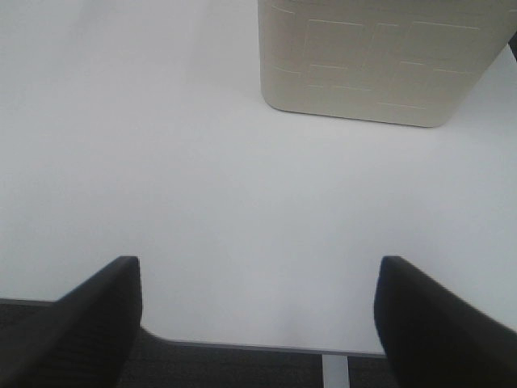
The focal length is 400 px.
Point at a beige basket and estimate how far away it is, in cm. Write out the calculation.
Location: (380, 65)
Edge pixels: (260, 63), (491, 63)
Size in pixels = 491 − 260 = 231 px
Real size ≈ 17.2 cm
Depth = focal length × real size ÷ size in pixels = 400 × 17.2 ÷ 231 = 29.8 cm
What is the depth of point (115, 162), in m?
0.34
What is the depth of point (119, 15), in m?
0.47
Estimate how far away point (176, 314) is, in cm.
26.3
